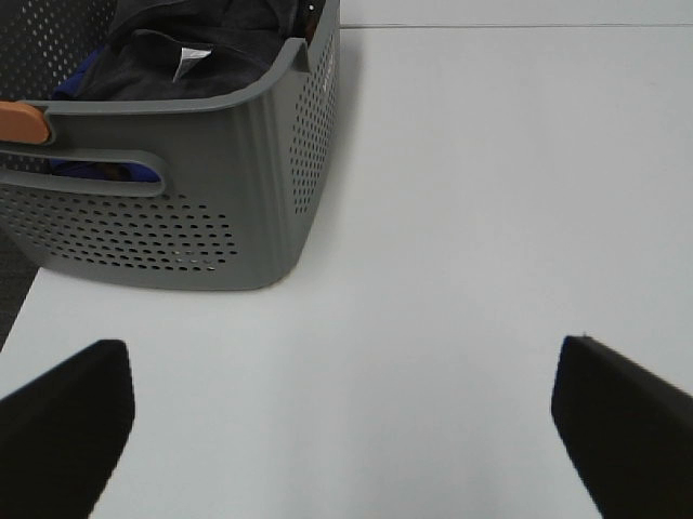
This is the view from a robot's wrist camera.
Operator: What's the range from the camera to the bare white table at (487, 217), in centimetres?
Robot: 47.9 centimetres
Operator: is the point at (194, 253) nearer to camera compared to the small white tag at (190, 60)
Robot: yes
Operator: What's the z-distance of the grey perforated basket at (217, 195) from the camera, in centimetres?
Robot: 33.5 centimetres
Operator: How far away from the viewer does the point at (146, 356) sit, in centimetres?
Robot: 39.7 centimetres
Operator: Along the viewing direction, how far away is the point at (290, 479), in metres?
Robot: 0.340 metres
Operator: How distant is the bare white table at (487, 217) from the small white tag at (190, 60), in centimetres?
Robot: 29.0 centimetres
